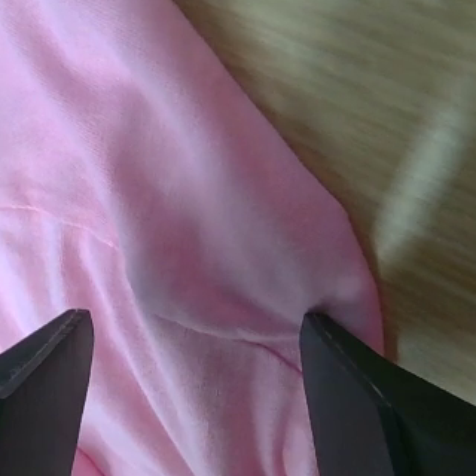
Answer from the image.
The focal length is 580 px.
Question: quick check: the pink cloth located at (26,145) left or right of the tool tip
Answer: left

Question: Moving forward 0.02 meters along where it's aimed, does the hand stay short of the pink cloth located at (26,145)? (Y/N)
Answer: Y

